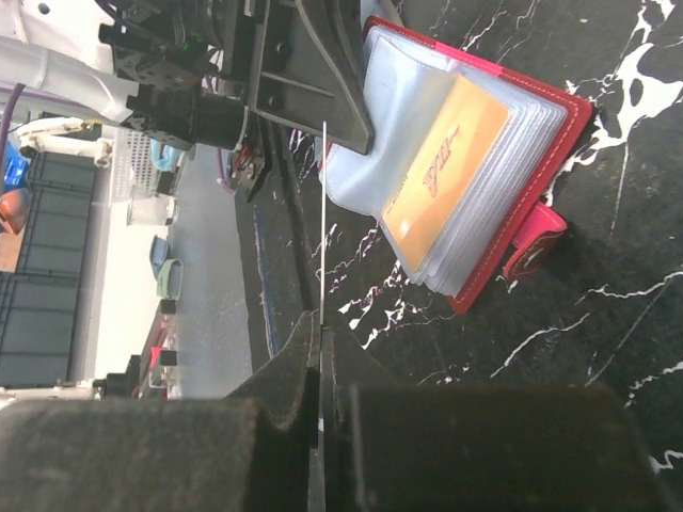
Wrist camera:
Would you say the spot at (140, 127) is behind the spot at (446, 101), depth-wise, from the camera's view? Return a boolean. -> True
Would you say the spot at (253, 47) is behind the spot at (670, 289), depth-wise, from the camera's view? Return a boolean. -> True
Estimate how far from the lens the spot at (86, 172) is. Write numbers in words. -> Two hundred seventy-five centimetres
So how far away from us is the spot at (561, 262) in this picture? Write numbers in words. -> Eighteen centimetres
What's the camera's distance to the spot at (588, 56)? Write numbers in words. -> Eighteen centimetres
